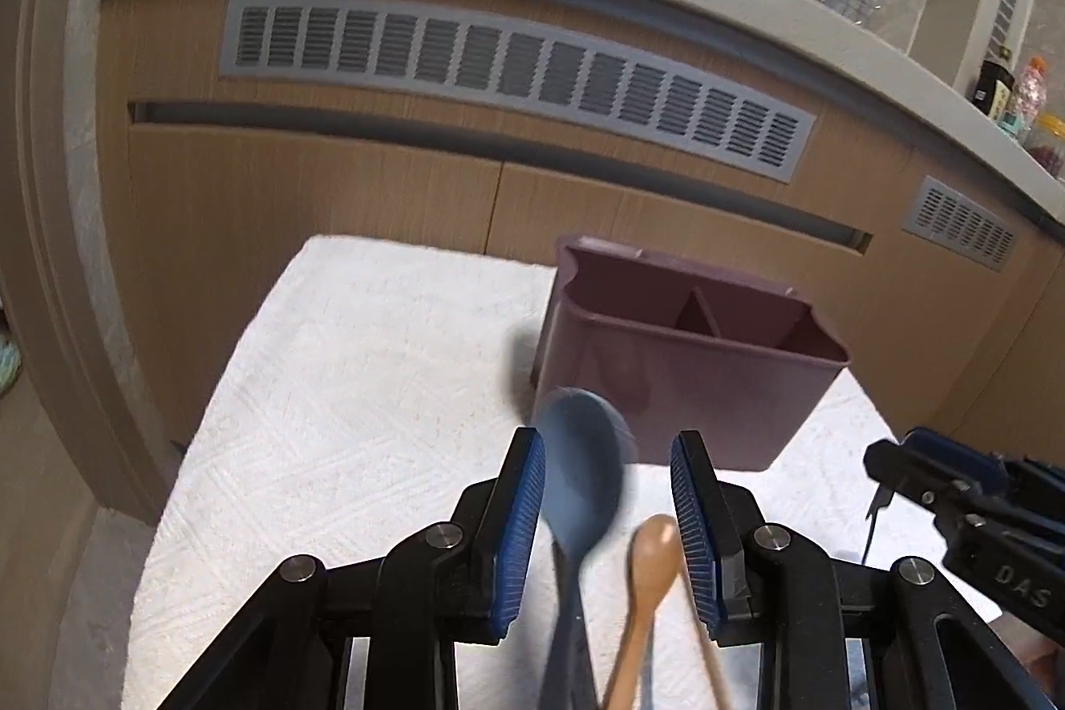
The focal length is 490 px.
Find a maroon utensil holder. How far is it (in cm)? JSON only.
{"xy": [725, 353], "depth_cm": 26.2}
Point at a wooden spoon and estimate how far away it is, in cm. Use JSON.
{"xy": [653, 553], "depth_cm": 24.4}
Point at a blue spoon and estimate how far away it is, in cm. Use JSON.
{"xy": [587, 436], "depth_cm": 15.6}
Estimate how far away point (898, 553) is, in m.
0.286
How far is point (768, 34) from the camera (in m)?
0.378
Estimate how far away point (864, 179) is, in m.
0.502
